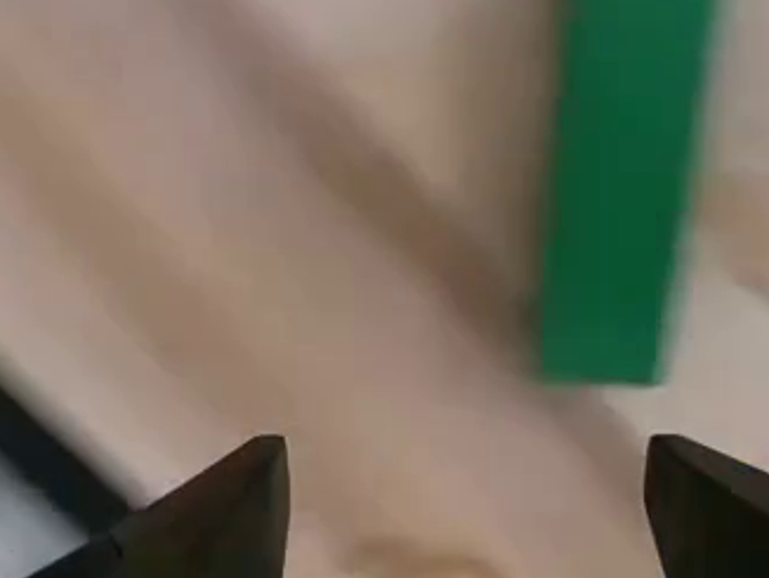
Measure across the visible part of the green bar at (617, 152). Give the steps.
Physical span ≈ 2.6 cm
Endpoints: (548, 145), (698, 161)
Apparent span = √((698 - 548)² + (161 - 145)²) = 151 px
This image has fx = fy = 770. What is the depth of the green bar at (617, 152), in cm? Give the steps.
Distance = focal length · physical span / apparent span = 770 · 2.6 / 151 = 13.3 cm
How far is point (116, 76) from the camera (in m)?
0.143
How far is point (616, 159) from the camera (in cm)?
13.2
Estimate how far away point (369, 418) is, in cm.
16.6
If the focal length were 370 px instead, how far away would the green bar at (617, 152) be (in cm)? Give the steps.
Distance = focal length · physical span / apparent span = 370 · 2.6 / 151 = 6.4 cm
